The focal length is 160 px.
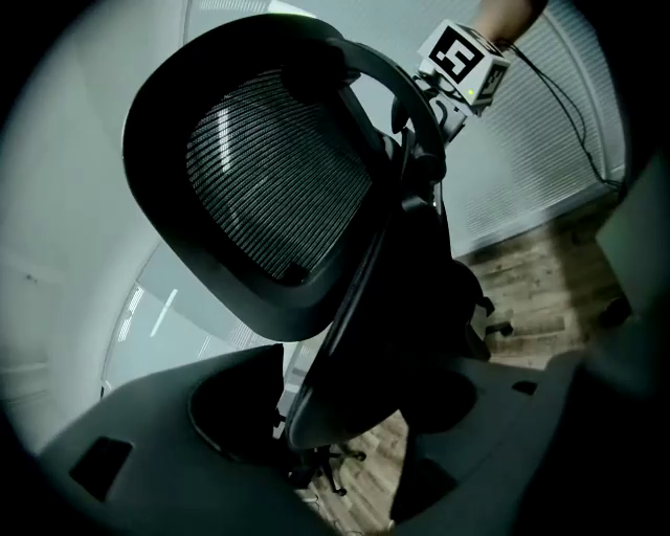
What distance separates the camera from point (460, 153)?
0.54m

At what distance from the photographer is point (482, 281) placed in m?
0.78

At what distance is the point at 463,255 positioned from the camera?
100.8 centimetres

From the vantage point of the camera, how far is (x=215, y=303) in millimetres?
1312

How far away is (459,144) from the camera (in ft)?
1.67

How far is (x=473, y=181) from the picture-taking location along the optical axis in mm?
610

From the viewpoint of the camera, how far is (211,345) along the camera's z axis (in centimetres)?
120.1
